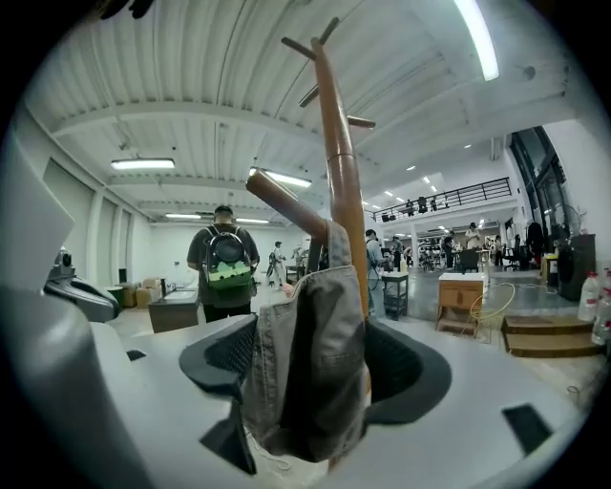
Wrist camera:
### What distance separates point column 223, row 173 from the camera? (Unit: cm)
~287.1 cm

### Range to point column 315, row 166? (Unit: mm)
~2931 mm

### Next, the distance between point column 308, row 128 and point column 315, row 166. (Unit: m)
~1.066 m

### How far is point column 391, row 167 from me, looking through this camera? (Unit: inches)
~101.6 in

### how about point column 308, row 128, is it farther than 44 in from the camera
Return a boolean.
true

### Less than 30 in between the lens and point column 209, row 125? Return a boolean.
false

